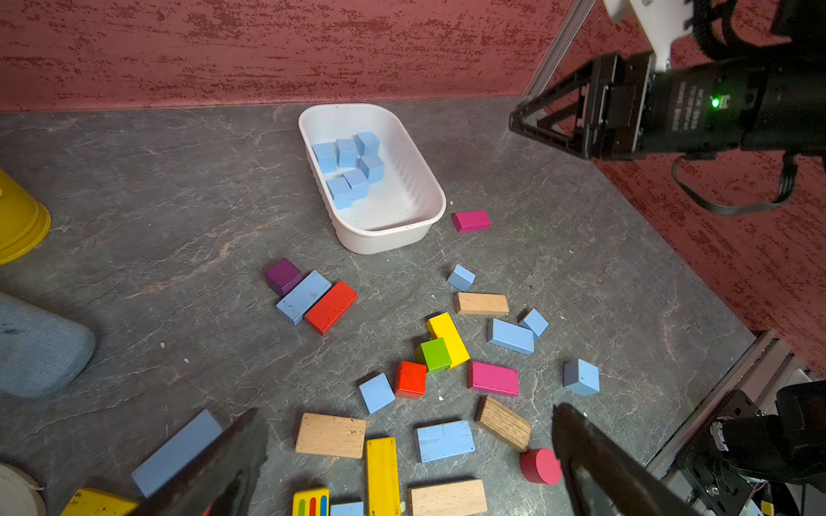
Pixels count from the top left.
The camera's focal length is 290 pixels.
[request] In a horizontally flipped copy of this photo, is the blue block at x=294, y=305 to the right or left of the blue cube at x=580, y=373?
[reply] Right.
[request] To keep the blue cube at x=580, y=373 in view, which half of the photo should you cover, the right or left?
[reply] Left.
[request] After releasing the pink block at x=488, y=379, which way in the camera image should the wrist move to get to the blue block at x=294, y=305, right or left?
[reply] Left.
